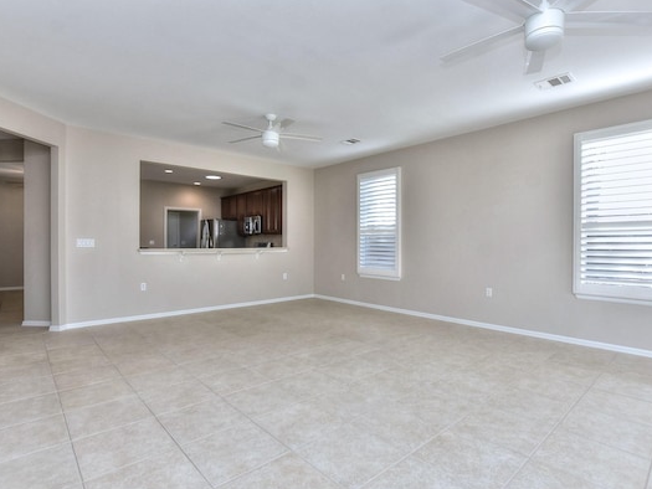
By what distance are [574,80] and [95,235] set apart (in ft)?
19.2

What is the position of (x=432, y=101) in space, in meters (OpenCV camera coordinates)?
(1.14, -1.52, 3.91)

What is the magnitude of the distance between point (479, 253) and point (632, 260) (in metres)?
1.63

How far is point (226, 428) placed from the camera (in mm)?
2253

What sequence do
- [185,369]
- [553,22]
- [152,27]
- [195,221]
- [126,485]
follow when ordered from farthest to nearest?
[195,221] → [185,369] → [152,27] → [553,22] → [126,485]

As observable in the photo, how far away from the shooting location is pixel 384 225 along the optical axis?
6.11m

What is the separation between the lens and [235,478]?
1.78 meters

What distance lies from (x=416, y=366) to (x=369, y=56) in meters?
2.72

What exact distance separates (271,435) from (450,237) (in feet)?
12.9

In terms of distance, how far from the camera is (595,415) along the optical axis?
2.41 metres

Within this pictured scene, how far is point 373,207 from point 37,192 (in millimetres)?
4890

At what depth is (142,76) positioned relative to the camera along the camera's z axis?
11.0ft

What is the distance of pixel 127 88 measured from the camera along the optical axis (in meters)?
3.63

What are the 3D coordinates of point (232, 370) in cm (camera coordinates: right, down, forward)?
(-84, 114, 327)

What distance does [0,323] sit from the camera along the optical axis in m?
5.11

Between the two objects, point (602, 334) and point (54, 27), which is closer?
point (54, 27)

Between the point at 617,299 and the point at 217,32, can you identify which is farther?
the point at 617,299

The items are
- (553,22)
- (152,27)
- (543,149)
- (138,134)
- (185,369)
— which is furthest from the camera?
(138,134)

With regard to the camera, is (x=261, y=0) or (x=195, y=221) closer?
(x=261, y=0)

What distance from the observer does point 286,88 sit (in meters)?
3.58

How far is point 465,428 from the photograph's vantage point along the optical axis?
2.25 metres

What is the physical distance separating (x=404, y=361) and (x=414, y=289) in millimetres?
2313

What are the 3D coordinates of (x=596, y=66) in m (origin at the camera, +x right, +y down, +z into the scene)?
(2.32, -1.52, 3.13)
